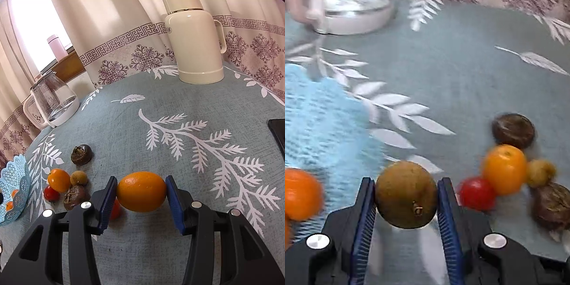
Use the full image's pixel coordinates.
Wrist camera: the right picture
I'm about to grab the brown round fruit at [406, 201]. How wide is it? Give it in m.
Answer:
About 0.025 meters, judging by the image.
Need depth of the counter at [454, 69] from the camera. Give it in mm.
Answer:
About 355 millimeters from the camera.
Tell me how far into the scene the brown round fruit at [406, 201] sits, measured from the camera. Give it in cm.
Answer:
It's roughly 10.9 centimeters from the lens.
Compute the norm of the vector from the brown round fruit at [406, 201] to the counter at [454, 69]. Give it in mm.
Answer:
Roughly 269 millimeters in a straight line.
